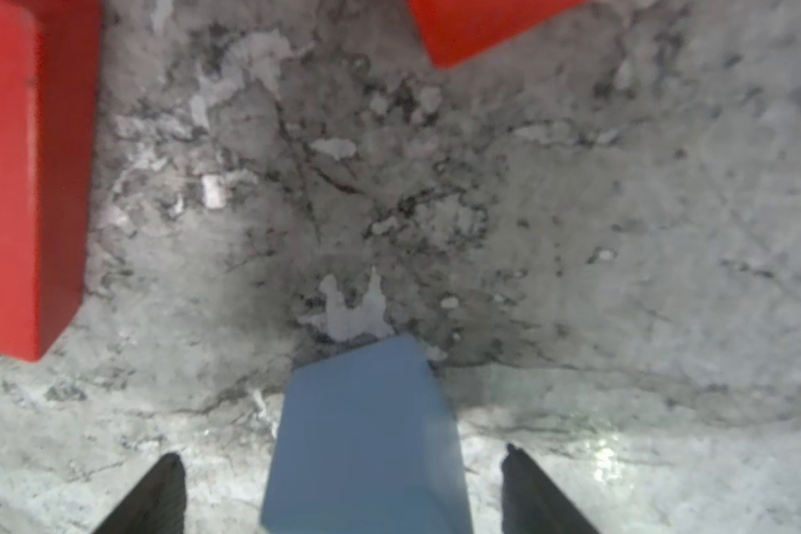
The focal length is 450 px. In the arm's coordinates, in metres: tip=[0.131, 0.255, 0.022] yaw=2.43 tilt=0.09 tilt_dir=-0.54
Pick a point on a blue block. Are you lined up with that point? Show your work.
Blue block: pixel (368, 499)
Where the gripper would land: (347, 482)
Offset right in the image ~ 0.005 m
Offset up in the image ~ 0.013 m (measured in the arm's xy plane; from this camera angle, the point appears below the landing spot)
Image right, in the arm's axes = (cos(yaw), sin(yaw)) = (cos(2.43), sin(2.43)) = (-0.757, 0.653)
Image up, in the arm's axes = (-sin(yaw), cos(yaw)) = (-0.653, -0.757)
Move = offset right * image right + offset up * image up = 0.005 * (-0.757, 0.653) + 0.013 * (-0.653, -0.757) = (-0.012, -0.007) m
Goal = tip + move = (0.131, 0.255) + (-0.012, -0.007) = (0.119, 0.248) m
Distance to move = sqrt((-0.012)**2 + (-0.007)**2) = 0.014 m
Lined up (within 0.02 m)? 0.014 < 0.02, so yes
